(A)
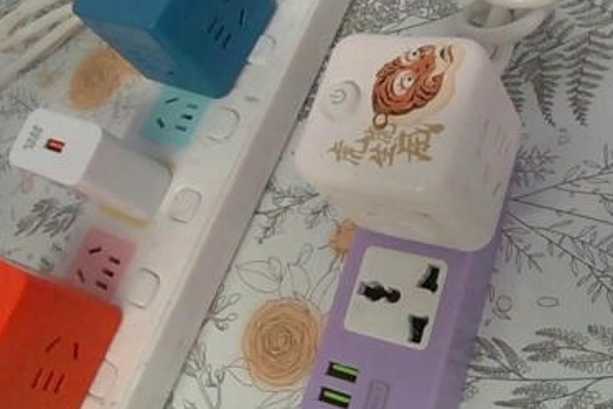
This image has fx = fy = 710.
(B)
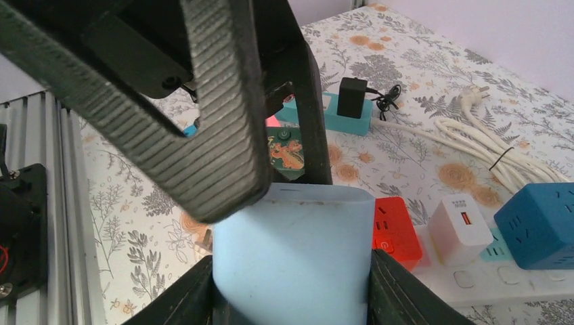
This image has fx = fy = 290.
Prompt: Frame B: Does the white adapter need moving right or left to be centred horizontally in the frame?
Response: Left

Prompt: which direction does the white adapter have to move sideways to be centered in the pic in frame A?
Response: Right

